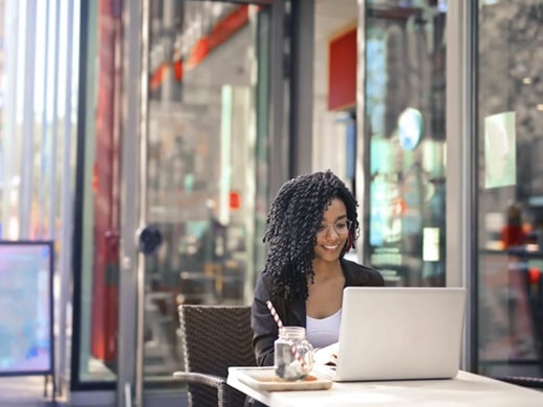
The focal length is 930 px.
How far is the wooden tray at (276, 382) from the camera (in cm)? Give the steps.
Endpoints: (237, 379), (331, 382)
Physical size ≈ 24.2 cm
Size in the image = √((331 - 237)² + (382 - 379)²) = 94 px
Depth = focal length · physical size / size in the image = 930 · 24.2 / 94 = 239.4 cm
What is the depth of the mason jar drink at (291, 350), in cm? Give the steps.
Endpoints: (293, 326), (293, 380)
Physical size ≈ 13.9 cm
Size in the image = 380 - 326 = 54 px
Depth = focal length · physical size / size in the image = 930 · 13.9 / 54 = 239.4 cm
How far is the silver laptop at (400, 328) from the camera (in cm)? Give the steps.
Endpoints: (339, 336), (462, 336)
Physical size ≈ 32.8 cm
Size in the image = 462 - 339 = 123 px
Depth = focal length · physical size / size in the image = 930 · 32.8 / 123 = 248.0 cm
